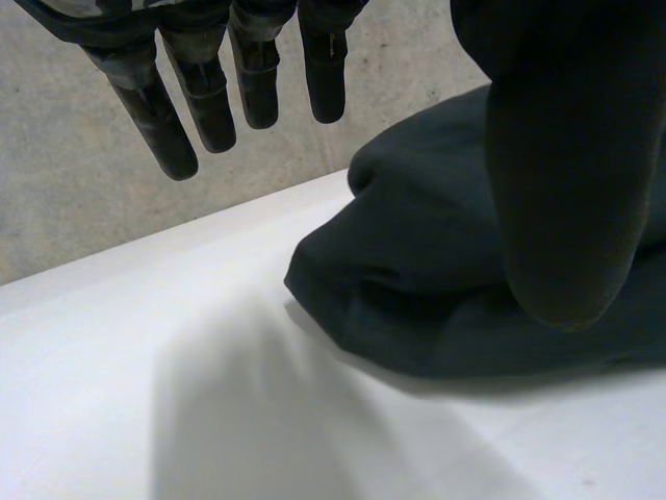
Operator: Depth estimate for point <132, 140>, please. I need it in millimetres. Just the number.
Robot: 551
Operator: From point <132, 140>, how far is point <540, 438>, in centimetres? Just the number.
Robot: 58.0
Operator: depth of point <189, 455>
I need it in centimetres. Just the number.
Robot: 16.6
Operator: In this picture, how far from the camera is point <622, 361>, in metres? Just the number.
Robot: 0.158
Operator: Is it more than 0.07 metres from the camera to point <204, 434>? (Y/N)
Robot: Y
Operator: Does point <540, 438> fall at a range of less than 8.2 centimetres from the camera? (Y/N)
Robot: N
